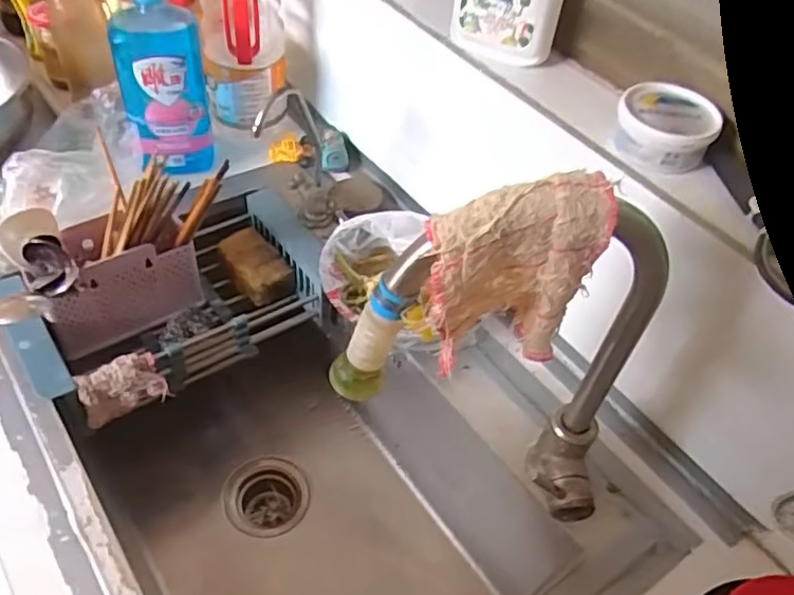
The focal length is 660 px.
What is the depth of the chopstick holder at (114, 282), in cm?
81.8
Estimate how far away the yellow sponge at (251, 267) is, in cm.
90.5
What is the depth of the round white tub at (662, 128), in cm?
60.5
